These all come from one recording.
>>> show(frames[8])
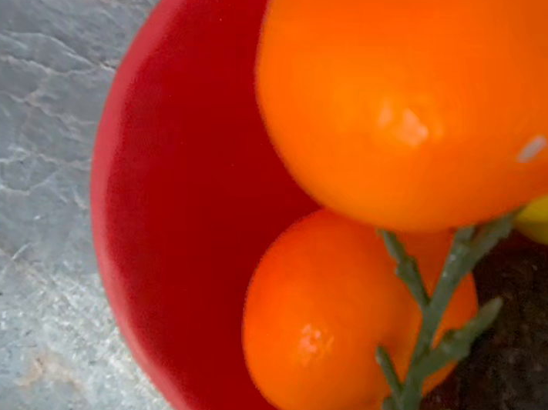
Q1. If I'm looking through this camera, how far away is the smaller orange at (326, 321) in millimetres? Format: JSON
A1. {"value_mm": 83}

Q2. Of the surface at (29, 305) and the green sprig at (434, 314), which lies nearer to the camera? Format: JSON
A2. {"value": "green sprig at (434, 314)"}

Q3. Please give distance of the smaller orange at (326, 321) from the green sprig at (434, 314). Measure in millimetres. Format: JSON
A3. {"value_mm": 17}

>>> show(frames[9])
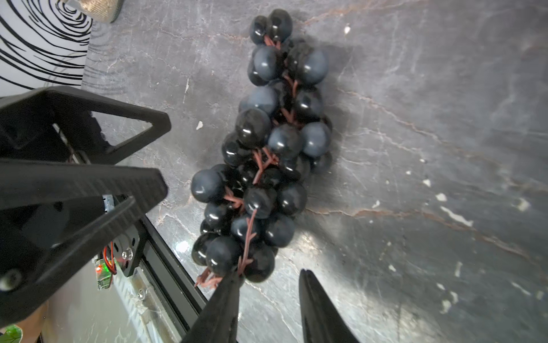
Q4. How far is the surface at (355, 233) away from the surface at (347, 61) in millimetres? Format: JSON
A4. {"value_mm": 104}

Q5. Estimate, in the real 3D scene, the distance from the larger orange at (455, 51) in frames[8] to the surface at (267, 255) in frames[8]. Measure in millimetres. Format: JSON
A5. {"value_mm": 50}

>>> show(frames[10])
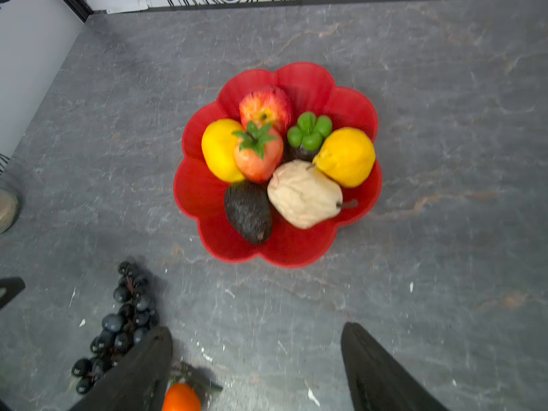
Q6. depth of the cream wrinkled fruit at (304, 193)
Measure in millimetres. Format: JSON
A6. {"value_mm": 236}

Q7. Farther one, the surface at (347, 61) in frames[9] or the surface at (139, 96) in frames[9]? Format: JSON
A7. {"value": "surface at (139, 96) in frames[9]"}

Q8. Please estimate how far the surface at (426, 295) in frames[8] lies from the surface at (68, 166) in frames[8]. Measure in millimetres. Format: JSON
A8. {"value_mm": 106}

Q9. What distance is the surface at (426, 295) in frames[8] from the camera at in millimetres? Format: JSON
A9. {"value_mm": 80}

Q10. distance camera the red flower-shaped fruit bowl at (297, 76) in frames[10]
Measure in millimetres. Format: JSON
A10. {"value_mm": 310}

